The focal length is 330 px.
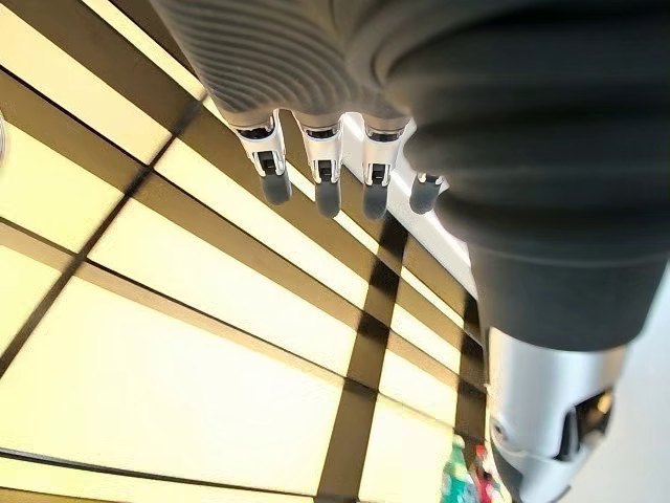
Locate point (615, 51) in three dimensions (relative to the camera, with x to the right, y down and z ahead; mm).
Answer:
(34, -26, 40)

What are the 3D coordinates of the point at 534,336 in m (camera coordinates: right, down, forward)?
(0.042, 0.015, 0.070)

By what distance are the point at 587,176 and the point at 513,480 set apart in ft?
0.324

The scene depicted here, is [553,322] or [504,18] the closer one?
[504,18]

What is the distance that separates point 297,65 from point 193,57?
0.022m

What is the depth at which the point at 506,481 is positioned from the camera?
123 mm

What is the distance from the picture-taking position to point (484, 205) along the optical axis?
5.7 centimetres

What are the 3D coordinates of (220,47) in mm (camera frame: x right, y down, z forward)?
(-23, -42, 63)

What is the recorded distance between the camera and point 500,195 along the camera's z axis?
0.178 ft

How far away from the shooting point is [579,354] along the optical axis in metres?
0.068

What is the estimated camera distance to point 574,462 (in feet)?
0.392

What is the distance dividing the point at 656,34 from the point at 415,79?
0.107ft

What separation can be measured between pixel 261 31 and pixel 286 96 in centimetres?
1.6

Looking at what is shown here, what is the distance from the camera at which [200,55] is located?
0.065 m

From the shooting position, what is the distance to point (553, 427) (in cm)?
8.4

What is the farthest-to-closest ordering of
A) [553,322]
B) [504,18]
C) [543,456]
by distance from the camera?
[543,456], [553,322], [504,18]

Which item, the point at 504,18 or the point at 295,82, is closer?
the point at 504,18

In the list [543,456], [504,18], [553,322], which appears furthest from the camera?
[543,456]

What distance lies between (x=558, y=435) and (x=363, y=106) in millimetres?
96

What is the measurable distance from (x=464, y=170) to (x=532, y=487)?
0.330 feet

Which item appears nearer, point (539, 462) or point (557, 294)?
point (557, 294)

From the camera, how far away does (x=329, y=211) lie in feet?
0.546

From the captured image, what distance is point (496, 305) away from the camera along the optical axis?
7.1 cm
